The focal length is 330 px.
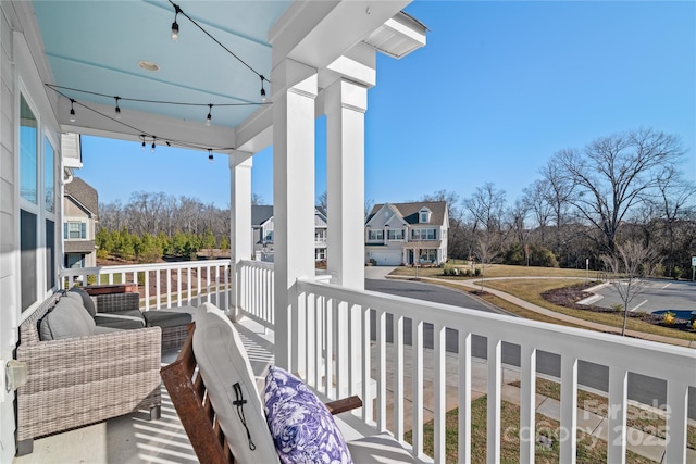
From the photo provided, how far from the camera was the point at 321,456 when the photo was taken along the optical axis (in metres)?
1.04

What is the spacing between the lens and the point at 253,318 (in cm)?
504

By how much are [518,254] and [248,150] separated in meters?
4.27

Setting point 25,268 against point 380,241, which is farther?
point 380,241

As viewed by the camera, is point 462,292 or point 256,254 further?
point 256,254

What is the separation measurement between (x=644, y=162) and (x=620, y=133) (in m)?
0.36

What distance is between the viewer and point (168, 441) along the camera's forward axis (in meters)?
2.21

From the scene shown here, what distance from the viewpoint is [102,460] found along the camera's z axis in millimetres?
2006

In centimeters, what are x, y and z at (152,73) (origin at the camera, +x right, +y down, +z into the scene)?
(-209, -170, 357)

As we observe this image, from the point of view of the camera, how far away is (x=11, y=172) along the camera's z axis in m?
1.98

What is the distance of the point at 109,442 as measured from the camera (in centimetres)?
217

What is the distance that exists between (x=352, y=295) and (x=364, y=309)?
14 cm

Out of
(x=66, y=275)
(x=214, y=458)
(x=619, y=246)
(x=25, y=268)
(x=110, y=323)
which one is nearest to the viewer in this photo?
(x=214, y=458)

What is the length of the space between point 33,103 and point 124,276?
3161mm

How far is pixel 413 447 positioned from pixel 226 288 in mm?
4553

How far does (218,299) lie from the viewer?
19.1ft

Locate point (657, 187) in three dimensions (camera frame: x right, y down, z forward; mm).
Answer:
(1829, -264, 1975)

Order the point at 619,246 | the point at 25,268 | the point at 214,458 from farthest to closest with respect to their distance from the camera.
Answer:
1. the point at 25,268
2. the point at 619,246
3. the point at 214,458

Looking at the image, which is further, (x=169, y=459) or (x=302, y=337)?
(x=302, y=337)

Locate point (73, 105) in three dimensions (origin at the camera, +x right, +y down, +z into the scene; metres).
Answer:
(-3.53, -1.62, 4.29)

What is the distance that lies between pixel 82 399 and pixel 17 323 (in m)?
0.63

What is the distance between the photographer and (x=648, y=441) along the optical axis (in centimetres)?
152

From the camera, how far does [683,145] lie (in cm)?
204
